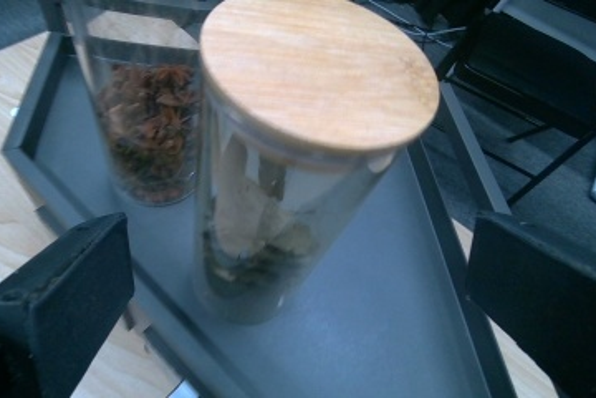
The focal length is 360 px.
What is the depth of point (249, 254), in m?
0.135
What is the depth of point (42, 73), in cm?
25.7
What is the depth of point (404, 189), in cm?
29.3
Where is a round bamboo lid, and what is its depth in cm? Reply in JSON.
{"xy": [320, 72], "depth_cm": 9.6}
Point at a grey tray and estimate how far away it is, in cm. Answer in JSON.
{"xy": [378, 334], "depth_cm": 22.5}
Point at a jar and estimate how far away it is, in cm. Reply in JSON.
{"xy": [134, 37], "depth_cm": 14.2}
